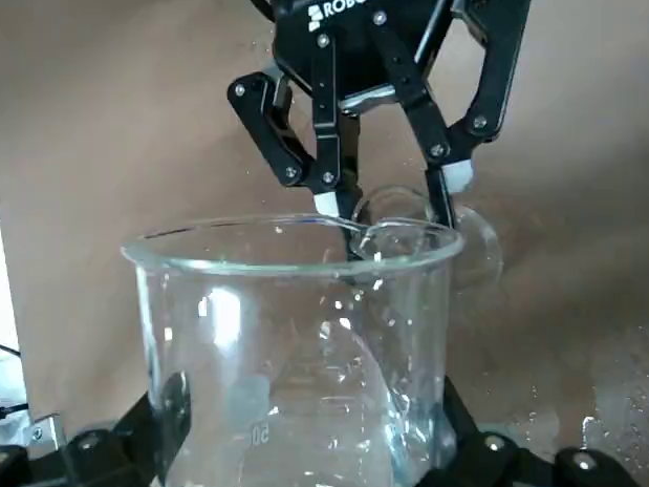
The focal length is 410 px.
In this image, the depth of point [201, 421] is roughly 15.2 centimeters.
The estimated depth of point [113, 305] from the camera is 41.7 centimeters.
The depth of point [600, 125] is 30.6 centimeters.
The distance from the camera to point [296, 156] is 18.1 centimeters.
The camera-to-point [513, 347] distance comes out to 29.8 centimeters.
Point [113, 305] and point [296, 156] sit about 32.8 centimeters from each other.
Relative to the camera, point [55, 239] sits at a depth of 45.8 centimeters.
